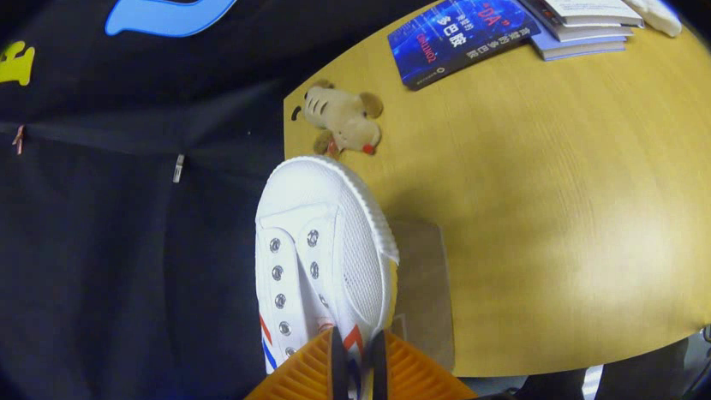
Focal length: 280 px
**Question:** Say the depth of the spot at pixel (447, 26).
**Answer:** About 15.0 inches

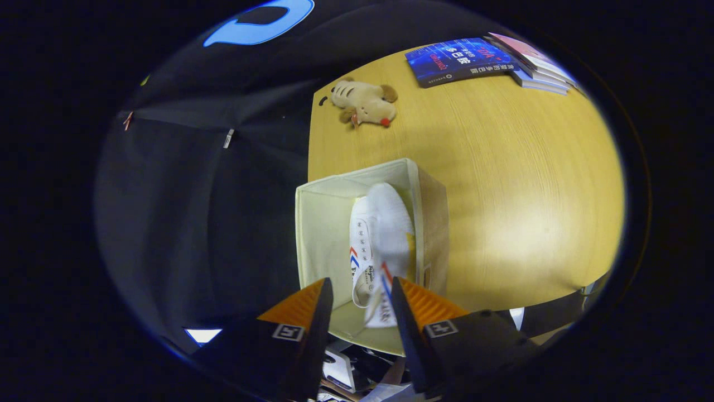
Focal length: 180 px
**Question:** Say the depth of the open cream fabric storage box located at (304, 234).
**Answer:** About 11.2 inches

